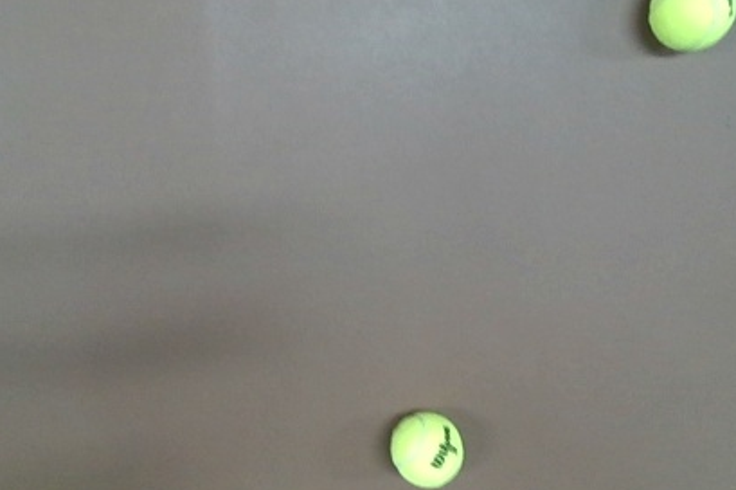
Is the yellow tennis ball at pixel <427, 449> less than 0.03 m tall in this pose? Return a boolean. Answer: false
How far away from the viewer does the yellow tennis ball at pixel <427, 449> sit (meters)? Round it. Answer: around 0.64 m
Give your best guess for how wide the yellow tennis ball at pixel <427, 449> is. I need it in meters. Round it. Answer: around 0.07 m
